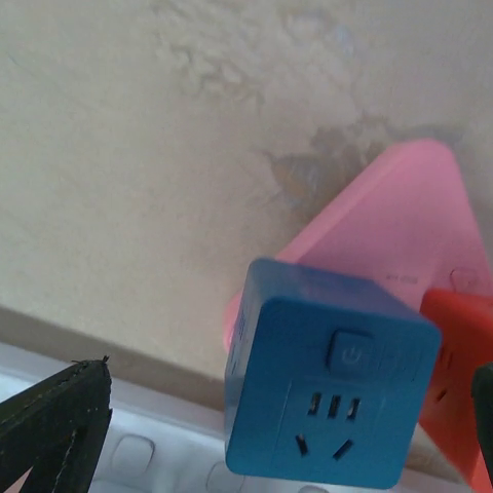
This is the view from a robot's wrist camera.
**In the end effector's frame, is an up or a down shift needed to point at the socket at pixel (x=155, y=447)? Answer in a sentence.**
You'd move down.

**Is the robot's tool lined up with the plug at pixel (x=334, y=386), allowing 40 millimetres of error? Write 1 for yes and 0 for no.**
1

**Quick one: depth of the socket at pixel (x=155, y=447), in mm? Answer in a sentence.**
It's about 171 millimetres away.

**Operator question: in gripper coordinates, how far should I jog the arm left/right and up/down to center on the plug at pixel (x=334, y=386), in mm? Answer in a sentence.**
You'd move 13 millimetres right and 22 millimetres down.

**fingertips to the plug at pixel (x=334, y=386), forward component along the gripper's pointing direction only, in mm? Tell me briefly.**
About 21 millimetres, forward only.

